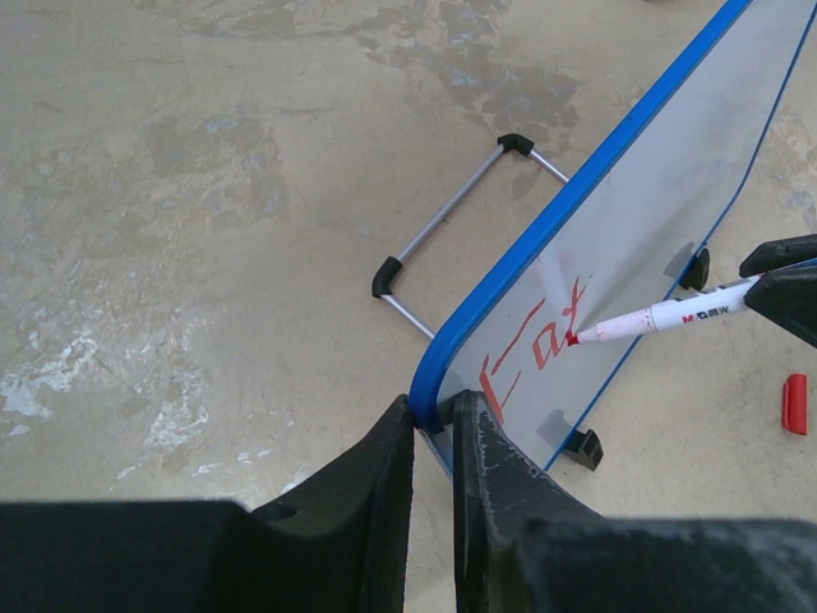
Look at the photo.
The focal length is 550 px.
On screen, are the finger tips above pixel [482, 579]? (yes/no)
Yes.
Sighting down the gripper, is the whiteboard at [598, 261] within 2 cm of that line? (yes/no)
No.
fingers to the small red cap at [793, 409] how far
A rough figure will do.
About 32 cm.
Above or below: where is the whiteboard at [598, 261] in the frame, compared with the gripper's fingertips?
Above.
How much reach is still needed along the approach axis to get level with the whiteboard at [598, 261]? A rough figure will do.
About 5 cm.
